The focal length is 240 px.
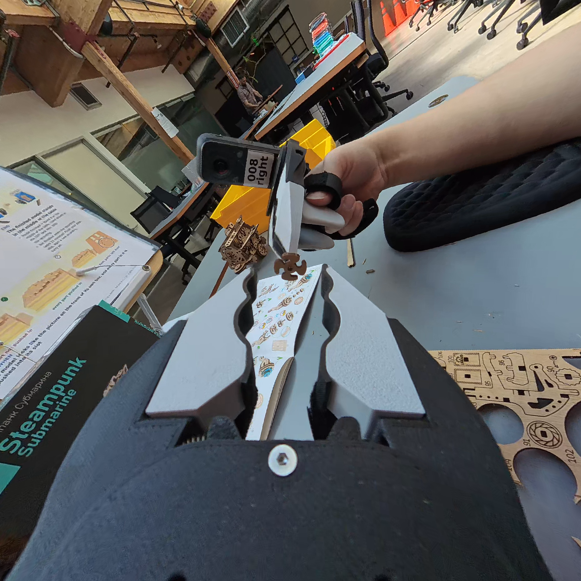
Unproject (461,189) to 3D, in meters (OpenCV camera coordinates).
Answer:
(0.188, -0.111, 0.268)

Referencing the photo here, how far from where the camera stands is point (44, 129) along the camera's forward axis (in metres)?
3.797

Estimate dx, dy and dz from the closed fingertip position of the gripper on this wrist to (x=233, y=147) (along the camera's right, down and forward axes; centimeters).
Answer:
(-5.7, -13.1, 9.5)

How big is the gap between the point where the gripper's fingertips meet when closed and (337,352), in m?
0.083

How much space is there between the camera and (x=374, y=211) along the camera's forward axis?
0.862ft

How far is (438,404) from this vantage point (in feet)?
0.211

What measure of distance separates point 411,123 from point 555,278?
0.192 metres

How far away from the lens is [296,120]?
5.217 feet

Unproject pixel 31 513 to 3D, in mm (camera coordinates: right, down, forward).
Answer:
(-217, 187, 204)

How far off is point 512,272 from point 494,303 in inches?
1.32

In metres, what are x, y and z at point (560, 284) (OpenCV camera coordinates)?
(0.196, -0.004, 0.176)

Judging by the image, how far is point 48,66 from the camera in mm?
3599

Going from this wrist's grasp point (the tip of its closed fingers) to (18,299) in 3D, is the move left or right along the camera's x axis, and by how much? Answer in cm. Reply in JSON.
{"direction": "left", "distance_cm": 36.3}

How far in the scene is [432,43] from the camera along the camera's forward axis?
3540 mm

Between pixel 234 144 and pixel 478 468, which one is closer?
pixel 478 468

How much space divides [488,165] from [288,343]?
0.977 ft

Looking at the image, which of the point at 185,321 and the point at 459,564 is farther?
the point at 185,321

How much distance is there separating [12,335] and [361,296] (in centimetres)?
43.1

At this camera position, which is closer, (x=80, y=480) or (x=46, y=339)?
(x=80, y=480)

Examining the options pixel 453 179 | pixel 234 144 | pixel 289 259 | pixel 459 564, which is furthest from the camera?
pixel 453 179

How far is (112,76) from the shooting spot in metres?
3.529

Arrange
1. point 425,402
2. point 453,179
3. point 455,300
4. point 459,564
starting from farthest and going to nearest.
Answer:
point 453,179
point 455,300
point 425,402
point 459,564

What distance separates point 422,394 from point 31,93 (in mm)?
6404

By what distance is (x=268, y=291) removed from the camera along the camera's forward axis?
1.350 feet

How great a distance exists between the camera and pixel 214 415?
6.6 centimetres

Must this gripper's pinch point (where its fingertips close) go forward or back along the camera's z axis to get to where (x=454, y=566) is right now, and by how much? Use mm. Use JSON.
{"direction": "back", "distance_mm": 115}

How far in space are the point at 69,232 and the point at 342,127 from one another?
212.9 centimetres
